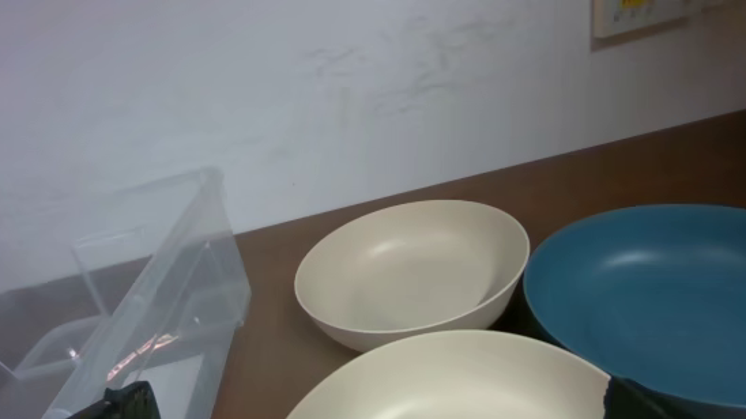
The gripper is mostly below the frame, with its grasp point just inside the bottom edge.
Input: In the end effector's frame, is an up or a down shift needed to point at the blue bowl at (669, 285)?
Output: down
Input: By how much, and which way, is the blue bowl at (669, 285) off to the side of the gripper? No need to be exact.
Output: 23 cm to the right
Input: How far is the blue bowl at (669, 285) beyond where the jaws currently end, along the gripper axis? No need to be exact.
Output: ~23 cm
